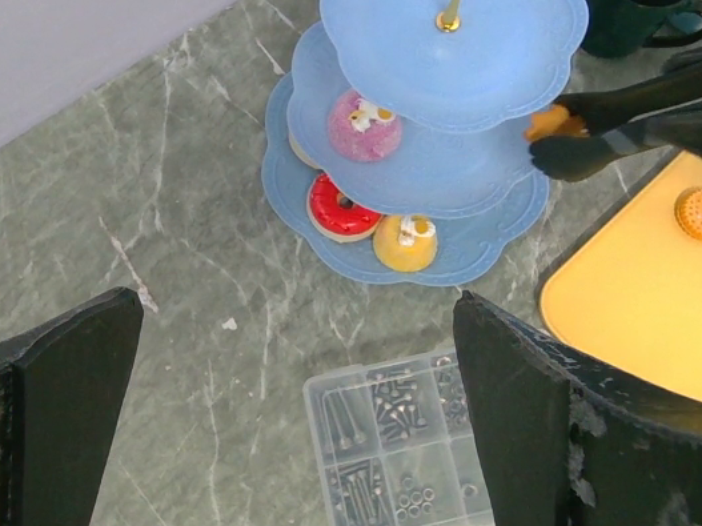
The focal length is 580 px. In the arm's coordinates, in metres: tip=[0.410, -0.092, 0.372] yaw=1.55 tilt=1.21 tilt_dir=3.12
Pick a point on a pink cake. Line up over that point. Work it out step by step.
Pink cake: at (364, 125)
Going straight down, the gripper lands at: (315, 383)
Gap right in the image ≈ 0.035 m
Gap up in the image ≈ 0.168 m
Image right, in the arm's axes = (cos(yaw), sin(yaw)) = (cos(1.55), sin(1.55)) = (0.021, 1.000)
Image up, in the arm's axes = (-sin(yaw), cos(yaw)) = (-1.000, 0.021)
Move = gap right × image right + gap up × image up = 0.035 × (0.021, 1.000) + 0.168 × (-1.000, 0.021) = (-0.167, 0.039) m
New position = tip + move = (0.410, -0.092) + (-0.167, 0.039) = (0.243, -0.053) m
Distance to move = √((-0.167)² + 0.039²) = 0.171 m
Lined up before the move (within 0.02 m)? 0.171 ≥ 0.02, so no
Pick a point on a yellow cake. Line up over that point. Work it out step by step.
Yellow cake: at (404, 240)
Going straight down, the gripper lands at: (315, 383)
Gap right in the image ≈ 0.074 m
Gap up in the image ≈ 0.115 m
Image right, in the arm's axes = (cos(yaw), sin(yaw)) = (cos(1.55), sin(1.55)) = (0.021, 1.000)
Image up, in the arm's axes = (-sin(yaw), cos(yaw)) = (-1.000, 0.021)
Move = gap right × image right + gap up × image up = 0.074 × (0.021, 1.000) + 0.115 × (-1.000, 0.021) = (-0.113, 0.076) m
New position = tip + move = (0.410, -0.092) + (-0.113, 0.076) = (0.297, -0.016) m
Distance to move = √((-0.113)² + 0.076²) = 0.136 m
Lined up before the move (within 0.02 m)? 0.136 ≥ 0.02, so no
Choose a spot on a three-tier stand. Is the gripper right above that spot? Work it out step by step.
Three-tier stand: at (448, 183)
Going straight down, the gripper lands at: (315, 383)
Gap right in the image ≈ 0.099 m
Gap up in the image ≈ 0.140 m
Image right, in the arm's axes = (cos(yaw), sin(yaw)) = (cos(1.55), sin(1.55)) = (0.021, 1.000)
Image up, in the arm's axes = (-sin(yaw), cos(yaw)) = (-1.000, 0.021)
Move = gap right × image right + gap up × image up = 0.099 × (0.021, 1.000) + 0.140 × (-1.000, 0.021) = (-0.138, 0.102) m
New position = tip + move = (0.410, -0.092) + (-0.138, 0.102) = (0.272, 0.010) m
Distance to move = √((-0.138)² + 0.102²) = 0.172 m
Lined up (within 0.02 m)? 0.172 ≥ 0.02, so no
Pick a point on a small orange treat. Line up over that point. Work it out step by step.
Small orange treat: at (552, 120)
Going straight down, the gripper lands at: (315, 383)
Gap right in the image ≈ 0.149 m
Gap up in the image ≈ 0.149 m
Image right, in the arm's axes = (cos(yaw), sin(yaw)) = (cos(1.55), sin(1.55)) = (0.021, 1.000)
Image up, in the arm's axes = (-sin(yaw), cos(yaw)) = (-1.000, 0.021)
Move = gap right × image right + gap up × image up = 0.149 × (0.021, 1.000) + 0.149 × (-1.000, 0.021) = (-0.146, 0.152) m
New position = tip + move = (0.410, -0.092) + (-0.146, 0.152) = (0.264, 0.060) m
Distance to move = √((-0.146)² + 0.152²) = 0.211 m
Lined up before the move (within 0.02 m)? 0.211 ≥ 0.02, so no
